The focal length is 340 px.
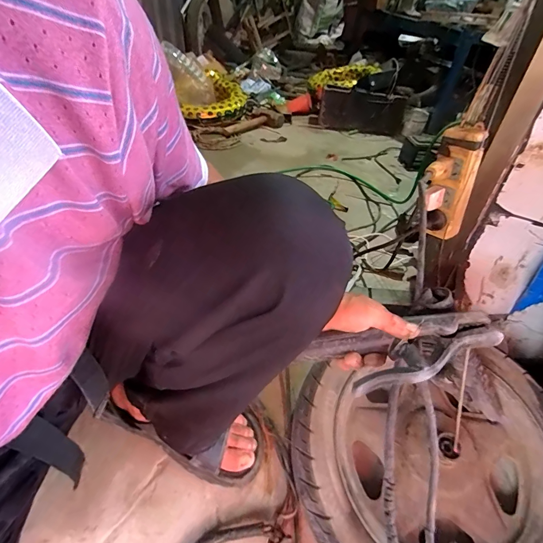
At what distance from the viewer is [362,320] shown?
0.404 m

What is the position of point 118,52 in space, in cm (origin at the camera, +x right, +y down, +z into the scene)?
(-8.9, -12.7, 19.6)

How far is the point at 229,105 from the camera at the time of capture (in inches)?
57.25

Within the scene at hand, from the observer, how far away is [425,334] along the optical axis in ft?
1.399

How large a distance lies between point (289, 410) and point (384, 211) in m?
0.684

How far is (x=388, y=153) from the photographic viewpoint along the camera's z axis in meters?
1.388

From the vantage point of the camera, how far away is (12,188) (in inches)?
6.68

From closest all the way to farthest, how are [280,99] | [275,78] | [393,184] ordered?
[393,184] → [280,99] → [275,78]

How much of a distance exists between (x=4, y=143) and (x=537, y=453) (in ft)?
2.361

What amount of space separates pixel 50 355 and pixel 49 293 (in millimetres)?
54

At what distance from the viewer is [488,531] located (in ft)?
1.546

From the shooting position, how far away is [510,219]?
23.14 inches

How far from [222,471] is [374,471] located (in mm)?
241

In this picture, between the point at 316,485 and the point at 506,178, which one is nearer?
the point at 316,485

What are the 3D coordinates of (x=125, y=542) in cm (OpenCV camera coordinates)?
(-20.3, 37.8, 46.9)

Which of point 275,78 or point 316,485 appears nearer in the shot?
point 316,485

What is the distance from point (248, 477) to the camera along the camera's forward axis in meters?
0.498

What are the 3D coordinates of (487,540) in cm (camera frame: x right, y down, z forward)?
(29.9, 37.2, 46.6)

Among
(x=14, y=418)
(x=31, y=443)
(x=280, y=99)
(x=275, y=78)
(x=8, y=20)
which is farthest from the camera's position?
(x=275, y=78)

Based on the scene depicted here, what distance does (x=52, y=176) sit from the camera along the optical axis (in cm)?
19.8

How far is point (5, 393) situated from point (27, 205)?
0.469 feet

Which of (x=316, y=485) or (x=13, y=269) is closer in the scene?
(x=13, y=269)

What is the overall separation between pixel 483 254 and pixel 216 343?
60.7cm
